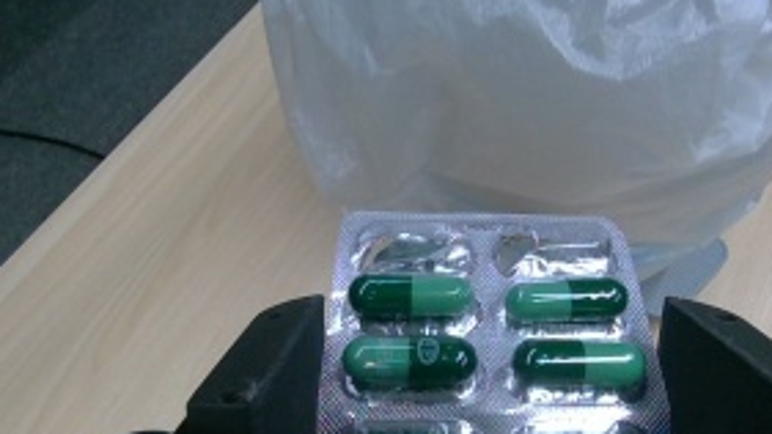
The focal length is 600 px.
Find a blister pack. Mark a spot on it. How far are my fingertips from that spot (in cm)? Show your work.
Where the fingertips would meet: pixel (493, 333), depth ≈ 11.2 cm
Blister pack: pixel (490, 424), depth ≈ 8.1 cm
Ahead = object depth - fingertip depth = 8.1 - 11.2 = -3.1 cm
Right of the fingertips ≈ -0.3 cm
Down from the fingertips ≈ 1.0 cm
Straight-line distance = sqrt(ahead^2 + right^2 + down^2) = sqrt((-3.1)^2 + (-0.3)^2 + 1.0^2) = 3.3 cm
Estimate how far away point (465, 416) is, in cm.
8.1
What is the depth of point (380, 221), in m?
0.099
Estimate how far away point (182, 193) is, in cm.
42.7
